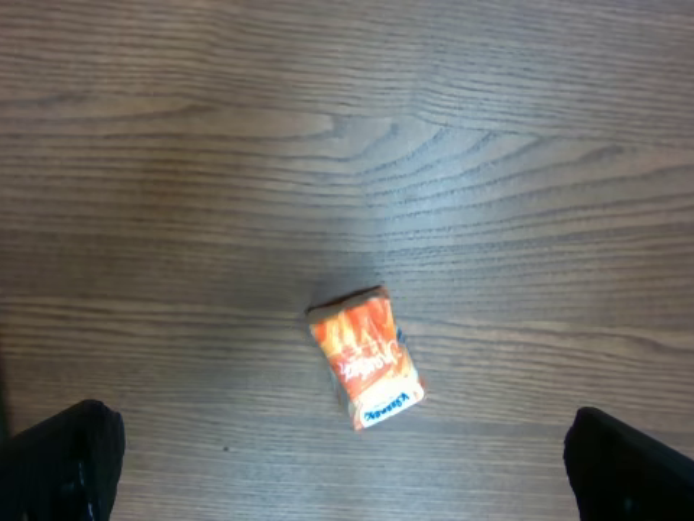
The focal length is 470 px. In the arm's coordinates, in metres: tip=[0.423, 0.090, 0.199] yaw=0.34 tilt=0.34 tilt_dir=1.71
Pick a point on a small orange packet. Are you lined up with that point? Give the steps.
Small orange packet: pixel (353, 324)
Where the gripper would land: (316, 275)
Offset right in the picture ≈ 0.022 m
Offset up in the picture ≈ -0.025 m
Picture right, in the arm's axes = (cos(yaw), sin(yaw)) = (cos(0.34), sin(0.34)) = (0.943, 0.333)
Picture up, in the arm's axes = (-sin(yaw), cos(yaw)) = (-0.333, 0.943)
Move = offset right × picture right + offset up × picture up = 0.022 × (0.943, 0.333) + (-0.025) × (-0.333, 0.943) = (0.029, -0.016) m
Target = tip + move = (0.423, 0.090) + (0.029, -0.016) = (0.452, 0.074) m
Distance to move = √(0.029² + (-0.016)²) = 0.033 m
Lined up (within 0.02 m)? 0.033 ≥ 0.02, so no
